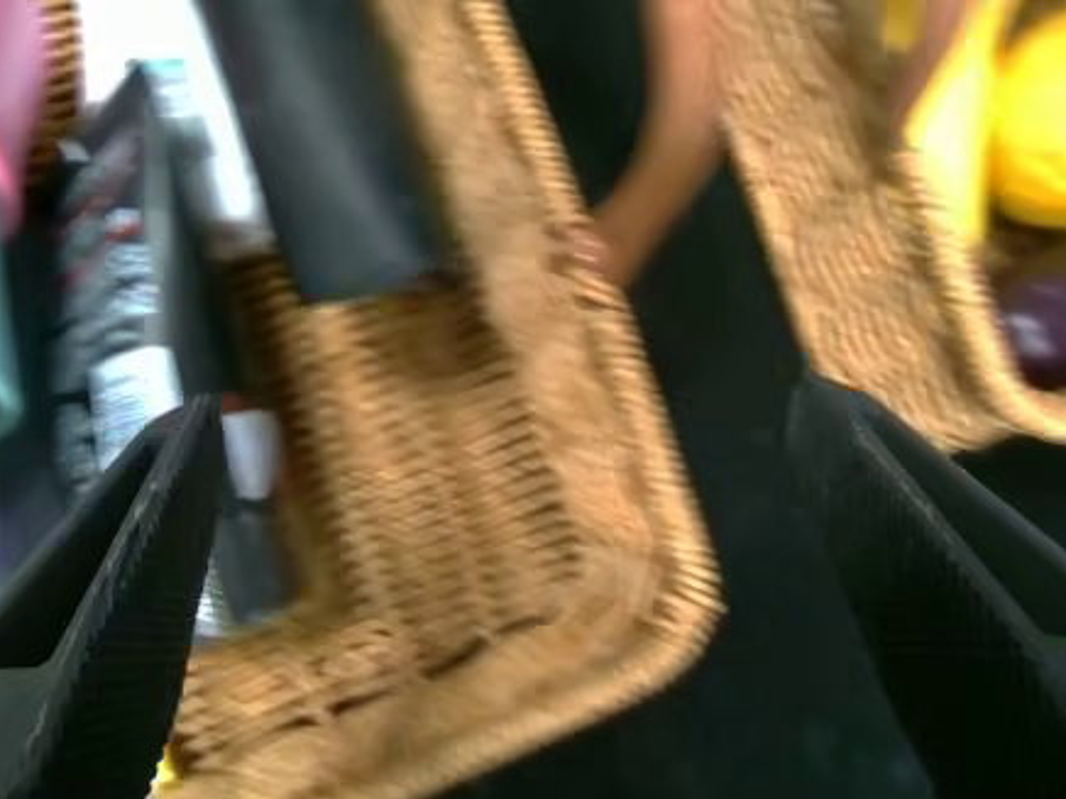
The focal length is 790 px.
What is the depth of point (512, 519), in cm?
23.8
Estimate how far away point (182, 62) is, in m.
0.191
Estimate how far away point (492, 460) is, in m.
0.239
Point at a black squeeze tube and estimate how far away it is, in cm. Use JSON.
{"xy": [301, 50], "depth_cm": 17.9}
